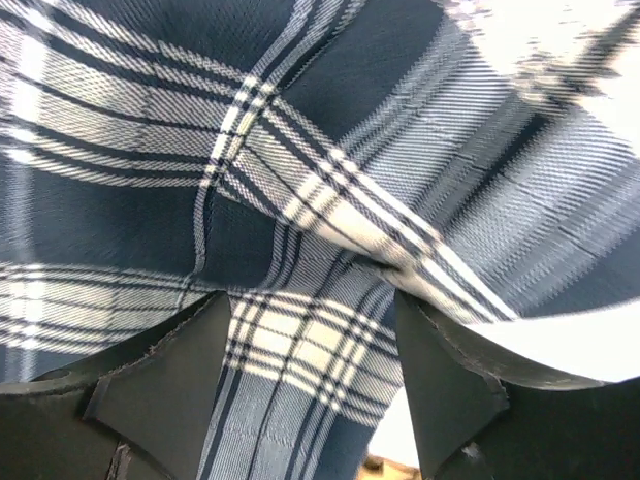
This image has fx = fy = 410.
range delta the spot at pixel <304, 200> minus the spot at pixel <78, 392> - 7.0 cm
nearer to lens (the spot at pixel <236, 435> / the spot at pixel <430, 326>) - the spot at pixel <430, 326>
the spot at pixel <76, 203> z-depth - 12.9 cm
